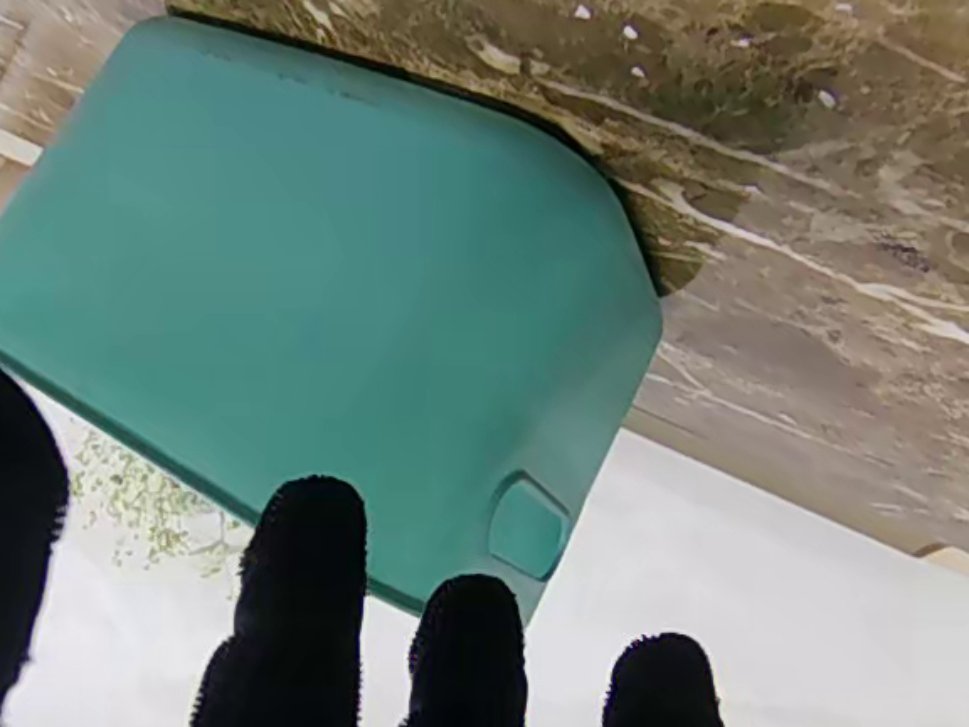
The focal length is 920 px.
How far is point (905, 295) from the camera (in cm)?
26.3
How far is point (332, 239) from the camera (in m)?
0.281
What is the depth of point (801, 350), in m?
0.342
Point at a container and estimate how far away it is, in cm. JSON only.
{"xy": [310, 283], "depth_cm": 28.0}
